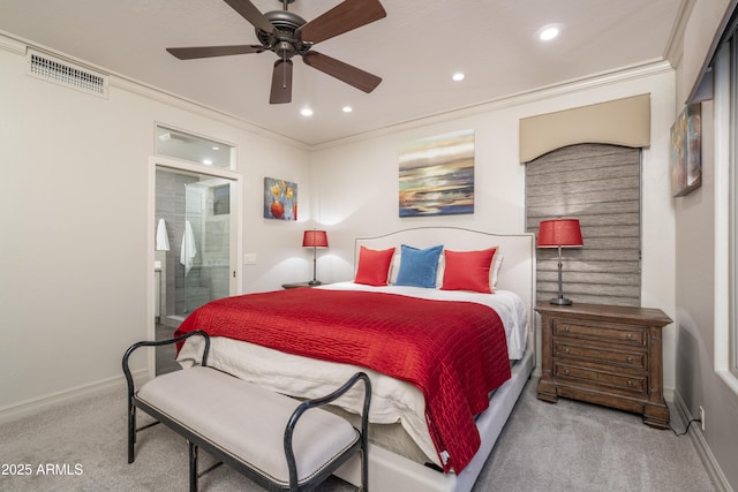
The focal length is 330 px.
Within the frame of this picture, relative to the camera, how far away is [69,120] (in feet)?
8.66

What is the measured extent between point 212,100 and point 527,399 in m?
4.02

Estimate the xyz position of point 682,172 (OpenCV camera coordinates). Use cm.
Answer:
(209, -49, 220)

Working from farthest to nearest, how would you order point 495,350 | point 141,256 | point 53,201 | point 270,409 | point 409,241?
point 409,241
point 141,256
point 53,201
point 495,350
point 270,409

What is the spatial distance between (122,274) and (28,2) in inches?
77.6

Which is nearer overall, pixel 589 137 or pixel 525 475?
pixel 525 475

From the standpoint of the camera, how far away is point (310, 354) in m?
1.70

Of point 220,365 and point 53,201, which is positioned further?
point 53,201

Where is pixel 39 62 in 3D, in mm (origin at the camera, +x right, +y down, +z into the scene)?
(-2491, -1387, 2492)

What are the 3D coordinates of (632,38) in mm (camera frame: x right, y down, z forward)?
(1886, -1486, 2357)

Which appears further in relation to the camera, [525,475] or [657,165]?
[657,165]

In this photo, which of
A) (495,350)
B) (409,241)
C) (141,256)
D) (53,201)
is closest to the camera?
(495,350)

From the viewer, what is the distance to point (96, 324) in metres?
2.77

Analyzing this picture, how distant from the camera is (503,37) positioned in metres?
2.36

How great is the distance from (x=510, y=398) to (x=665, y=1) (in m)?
2.66

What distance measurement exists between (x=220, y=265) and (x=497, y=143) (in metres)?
3.43

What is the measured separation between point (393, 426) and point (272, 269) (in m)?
3.12

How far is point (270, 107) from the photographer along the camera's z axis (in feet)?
11.7

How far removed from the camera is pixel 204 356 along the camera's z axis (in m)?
2.16

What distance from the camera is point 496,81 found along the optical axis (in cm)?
298

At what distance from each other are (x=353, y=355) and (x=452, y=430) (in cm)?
52

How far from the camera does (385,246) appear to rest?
402 centimetres

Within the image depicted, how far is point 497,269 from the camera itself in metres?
3.09
